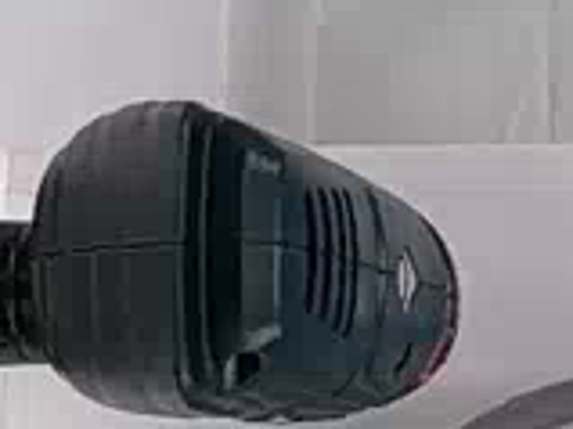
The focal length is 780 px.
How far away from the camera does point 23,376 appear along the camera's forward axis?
373 millimetres

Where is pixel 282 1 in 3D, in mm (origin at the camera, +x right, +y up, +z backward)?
(-5, 265, -1011)

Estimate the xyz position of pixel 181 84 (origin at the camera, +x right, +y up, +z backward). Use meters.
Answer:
(-0.103, 0.126, -0.785)

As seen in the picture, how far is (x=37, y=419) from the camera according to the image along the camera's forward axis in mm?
369

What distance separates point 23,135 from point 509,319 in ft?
0.869

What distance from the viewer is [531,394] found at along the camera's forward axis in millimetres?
288

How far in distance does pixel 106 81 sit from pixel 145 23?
0.123 meters

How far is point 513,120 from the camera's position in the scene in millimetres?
964

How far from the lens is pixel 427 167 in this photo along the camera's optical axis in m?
0.372

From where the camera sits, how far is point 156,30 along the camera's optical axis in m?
0.692

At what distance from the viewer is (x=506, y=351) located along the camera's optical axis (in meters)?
0.357

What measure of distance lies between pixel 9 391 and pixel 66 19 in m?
0.230

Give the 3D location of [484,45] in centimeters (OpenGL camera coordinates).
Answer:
(24.4, 20.6, -98.2)

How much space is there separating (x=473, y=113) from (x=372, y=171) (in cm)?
63.2

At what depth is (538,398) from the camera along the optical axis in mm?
286

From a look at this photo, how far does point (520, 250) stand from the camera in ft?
1.190
